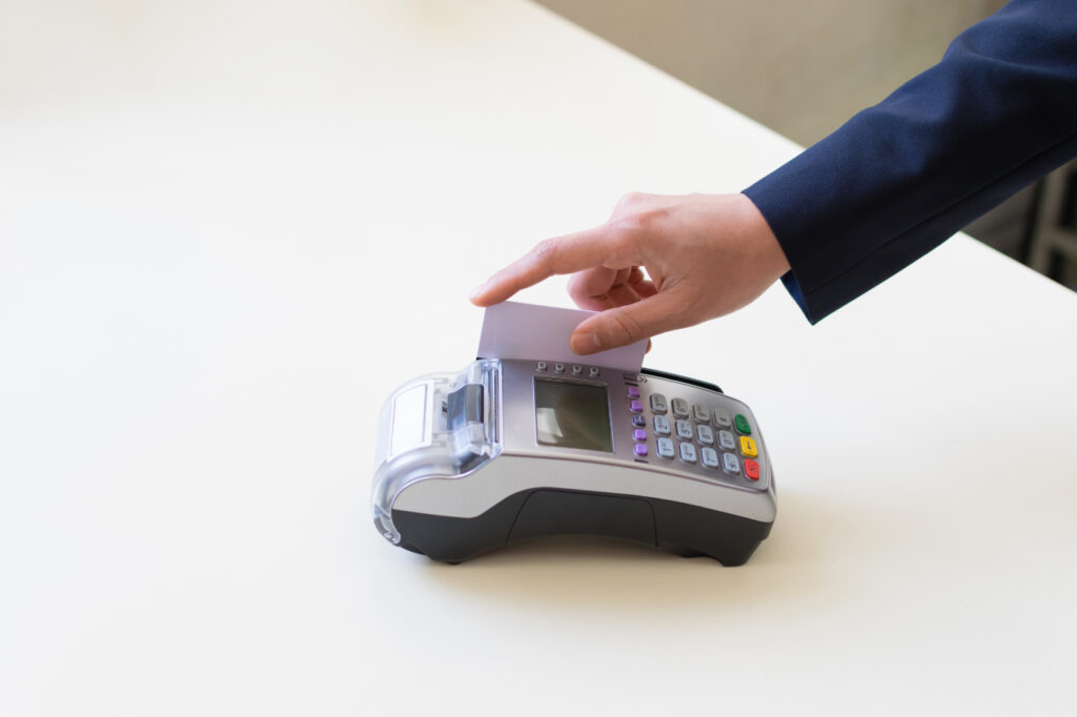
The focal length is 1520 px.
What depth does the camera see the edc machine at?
about 73.6cm
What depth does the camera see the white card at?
about 78.5cm
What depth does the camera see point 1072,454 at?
about 84.9cm
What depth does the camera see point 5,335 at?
about 93.3cm
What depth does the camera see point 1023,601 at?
about 76.1cm
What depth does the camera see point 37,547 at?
about 77.2cm
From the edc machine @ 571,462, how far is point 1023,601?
about 23.9cm
